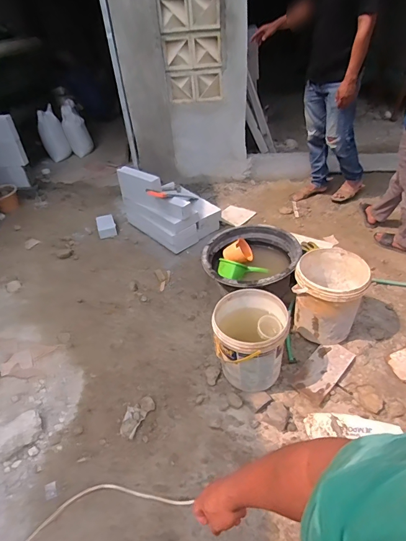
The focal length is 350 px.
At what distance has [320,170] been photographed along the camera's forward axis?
2.44 metres

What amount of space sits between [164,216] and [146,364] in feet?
2.90

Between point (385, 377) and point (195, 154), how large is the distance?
6.387 feet

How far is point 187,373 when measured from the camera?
5.483ft

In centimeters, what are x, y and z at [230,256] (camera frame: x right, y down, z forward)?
(14.9, -7.5, 189.7)

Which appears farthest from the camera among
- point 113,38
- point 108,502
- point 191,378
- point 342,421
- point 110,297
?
point 113,38

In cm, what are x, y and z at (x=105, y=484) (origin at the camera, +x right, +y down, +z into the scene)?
(-36.6, 80.6, 132.6)

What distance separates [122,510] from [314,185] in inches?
87.47

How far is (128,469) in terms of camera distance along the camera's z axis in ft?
4.48

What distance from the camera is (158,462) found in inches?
54.62

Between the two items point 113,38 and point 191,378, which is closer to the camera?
point 191,378

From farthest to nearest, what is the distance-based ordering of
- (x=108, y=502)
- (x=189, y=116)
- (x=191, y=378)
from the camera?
(x=189, y=116) > (x=191, y=378) > (x=108, y=502)

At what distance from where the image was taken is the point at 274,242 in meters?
1.93

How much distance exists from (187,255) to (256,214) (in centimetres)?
61.1

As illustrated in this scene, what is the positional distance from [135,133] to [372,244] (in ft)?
5.86

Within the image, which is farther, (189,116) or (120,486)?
(189,116)

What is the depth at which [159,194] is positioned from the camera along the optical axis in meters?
2.10

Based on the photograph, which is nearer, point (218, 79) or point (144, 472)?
point (144, 472)

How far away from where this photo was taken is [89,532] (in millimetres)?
1229

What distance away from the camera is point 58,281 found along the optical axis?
2099 mm

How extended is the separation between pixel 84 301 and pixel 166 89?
4.979 ft

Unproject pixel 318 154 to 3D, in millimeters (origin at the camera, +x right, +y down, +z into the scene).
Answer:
(791, -795, 2415)

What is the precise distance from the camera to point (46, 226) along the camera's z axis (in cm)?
253.0
